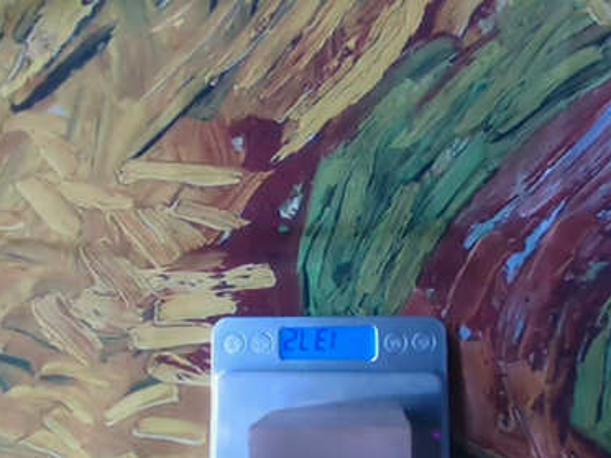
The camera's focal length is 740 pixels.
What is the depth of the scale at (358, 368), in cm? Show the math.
Actual span: about 10.1 cm
Edges: (212, 408), (447, 408)
Span in pixels = 447 - 212 = 235 px
Distance = focal length * actual span / span in pixels = 740 * 10.1 / 235 = 31.8 cm
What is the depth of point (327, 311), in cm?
33.6
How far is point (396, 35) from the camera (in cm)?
34.3
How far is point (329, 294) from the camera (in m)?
0.336
